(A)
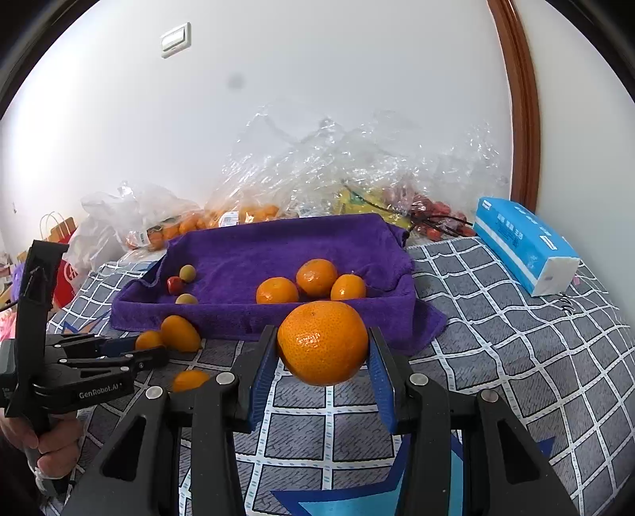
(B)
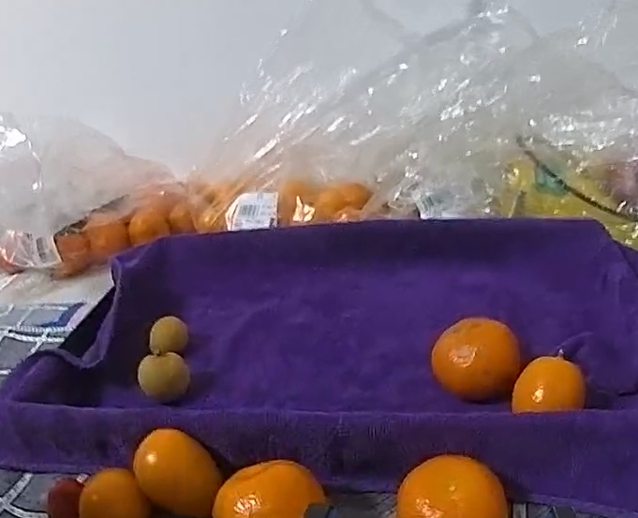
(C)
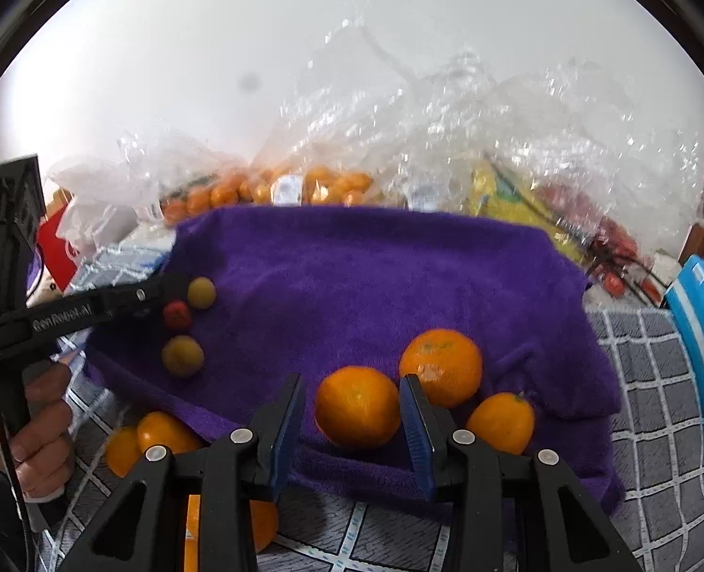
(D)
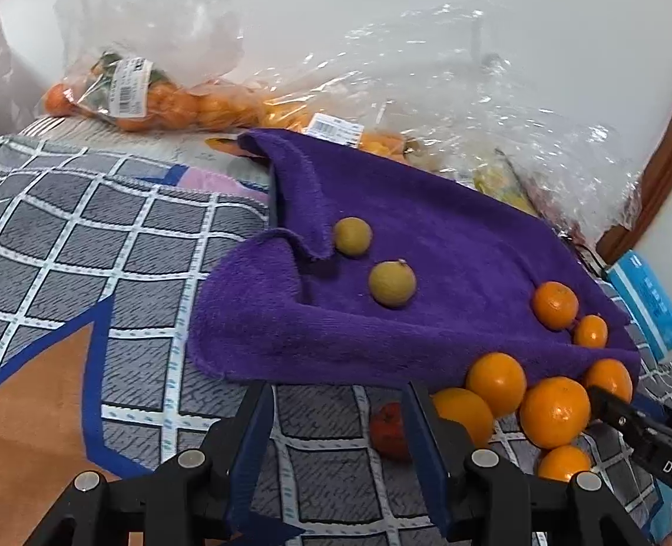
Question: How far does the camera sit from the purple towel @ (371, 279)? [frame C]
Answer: 223mm

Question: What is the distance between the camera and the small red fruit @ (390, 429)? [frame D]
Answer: 135mm

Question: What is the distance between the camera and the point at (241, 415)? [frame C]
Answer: 144mm

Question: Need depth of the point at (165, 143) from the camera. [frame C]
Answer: 270mm

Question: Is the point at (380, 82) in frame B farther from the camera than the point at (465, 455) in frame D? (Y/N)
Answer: Y

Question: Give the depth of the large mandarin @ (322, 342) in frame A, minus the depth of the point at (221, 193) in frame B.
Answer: -416mm

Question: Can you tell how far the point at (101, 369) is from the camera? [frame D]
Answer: 117mm

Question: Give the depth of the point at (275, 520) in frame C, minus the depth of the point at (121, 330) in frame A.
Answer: -129mm

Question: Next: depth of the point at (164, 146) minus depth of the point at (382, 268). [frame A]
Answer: 193mm

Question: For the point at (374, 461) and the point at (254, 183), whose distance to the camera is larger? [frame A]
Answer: the point at (254, 183)

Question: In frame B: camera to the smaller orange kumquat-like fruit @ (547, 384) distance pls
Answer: 223mm

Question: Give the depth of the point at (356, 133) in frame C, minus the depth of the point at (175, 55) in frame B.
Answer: -249mm

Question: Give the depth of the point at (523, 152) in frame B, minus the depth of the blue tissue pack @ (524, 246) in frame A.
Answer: 207mm

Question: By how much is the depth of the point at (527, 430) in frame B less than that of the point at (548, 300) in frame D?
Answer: 61mm

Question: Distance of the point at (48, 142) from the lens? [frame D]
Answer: 217mm

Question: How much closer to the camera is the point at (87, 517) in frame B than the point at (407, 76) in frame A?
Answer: 144mm

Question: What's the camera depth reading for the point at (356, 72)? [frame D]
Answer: 351mm

